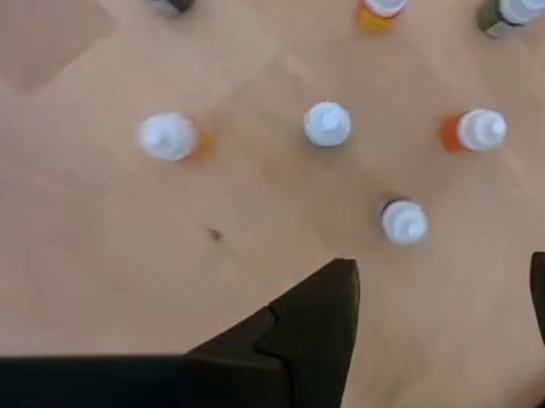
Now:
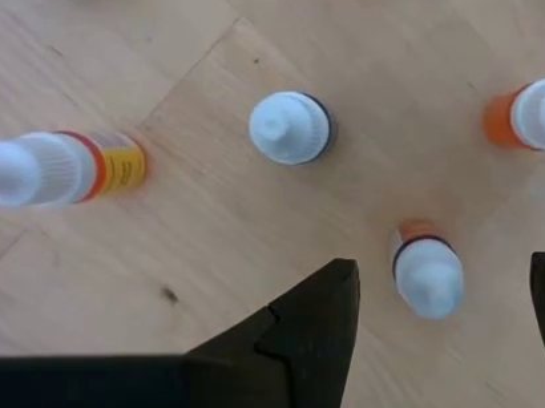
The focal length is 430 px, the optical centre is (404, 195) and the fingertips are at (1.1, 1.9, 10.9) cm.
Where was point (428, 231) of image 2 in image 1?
[402, 199]
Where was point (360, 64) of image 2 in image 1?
[363, 88]
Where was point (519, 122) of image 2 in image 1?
[461, 132]
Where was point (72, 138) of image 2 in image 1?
[185, 118]
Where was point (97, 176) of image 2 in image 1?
[197, 143]
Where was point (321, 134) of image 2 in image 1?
[346, 129]
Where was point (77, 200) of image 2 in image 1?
[182, 157]
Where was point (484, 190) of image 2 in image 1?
[437, 176]
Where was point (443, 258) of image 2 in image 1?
[415, 209]
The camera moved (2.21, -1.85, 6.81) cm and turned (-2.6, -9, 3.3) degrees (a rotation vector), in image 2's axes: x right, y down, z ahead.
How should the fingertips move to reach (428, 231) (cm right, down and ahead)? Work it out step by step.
Match in image 1: (402, 199)
Lens distortion: small
Without the rotation = (402, 199) rotated by (2.6, 9, -3.3) degrees = (470, 178)
Disparity in y = 178 - 231 = -53 px
Pixels from centre = 178 - 195 = -17 px
Depth = (focal length * move down - pixels from centre * move ahead) / disparity = (430 * (-1.85) - (-17) * 6.81) / (-53) = (-795.5 - (-115.77)) / (-53) = -679.73 / (-53) = 12.8 cm
Right of the camera = (x - centre x) * depth / focal length = (428 - 404) * 12.8 / 430 = 0.7 cm
Down from the camera = (y - centre y) * depth / focal length = (231 - 195) * 12.8 / 430 = 1.1 cm
From the fingertips = (right, down, depth) - fingertips = (0.7, 1.1, 12.8) - (1.1, 1.9, 10.9) = (-0.4, -0.8, 1.9) cm
Would closing now pinch that exact spot? no
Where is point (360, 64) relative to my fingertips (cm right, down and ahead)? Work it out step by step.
Match in image 1: (363, 88)
Lens distortion: small
Without the rotation = (363, 88) rotated by (2.6, 9, -3.3) degrees = (424, 68)
Disparity in x = 424 - 360 = 64 px
Pixels from centre = 424 - 404 = 20 px
Depth = (focal length * move right - pixels from centre * move ahead) / disparity = (430 * 2.21 - 20 * 6.81) / 64 = (950.3 - 136.2) / 64 = 814.1 / 64 = 12.7 cm
Right of the camera = (x - centre x) * depth / focal length = (360 - 404) * 12.7 / 430 = -1.3 cm
Down from the camera = (y - centre y) * depth / focal length = (64 - 195) * 12.7 / 430 = -3.9 cm
From the fingertips = (right, down, depth) - fingertips = (-1.3, -3.9, 12.7) - (1.1, 1.9, 10.9) = (-2.4, -5.8, 1.8) cm
Would closing now pinch that exact spot? no
